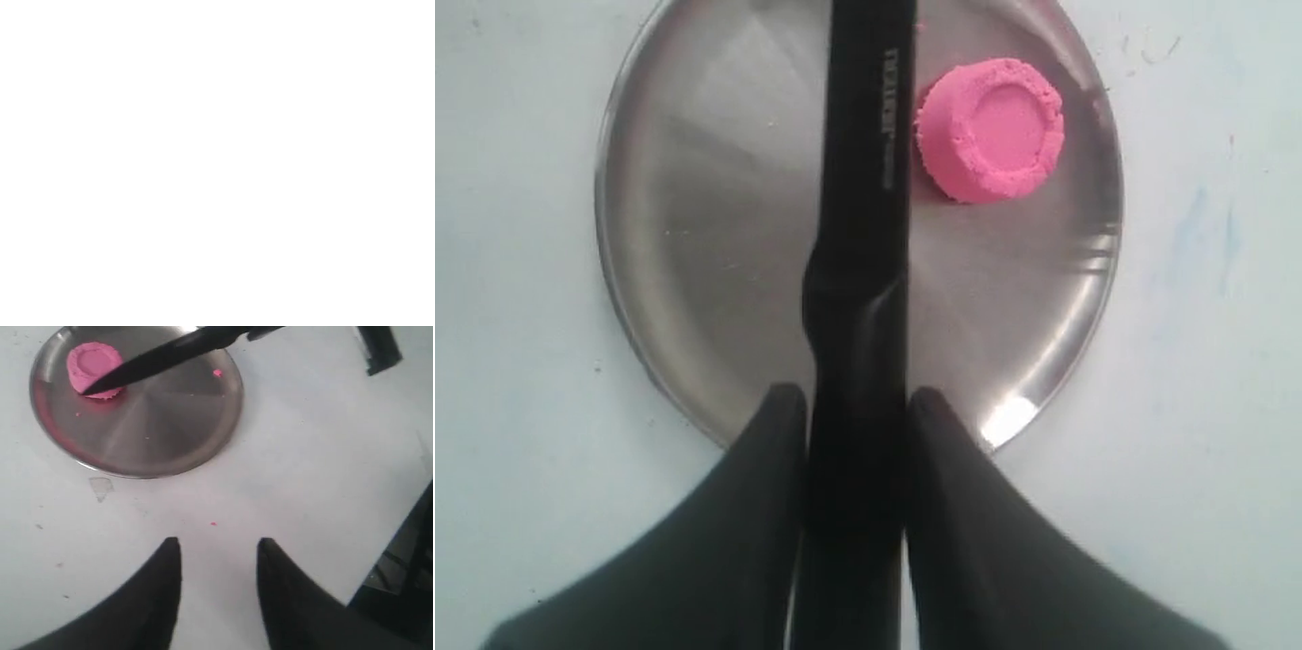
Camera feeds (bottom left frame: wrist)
remaining stroke from the jaw tips to the plate at 170,428: 31.1 cm
the plate at 170,428 lateral position vs fingertips: 5.9 cm left
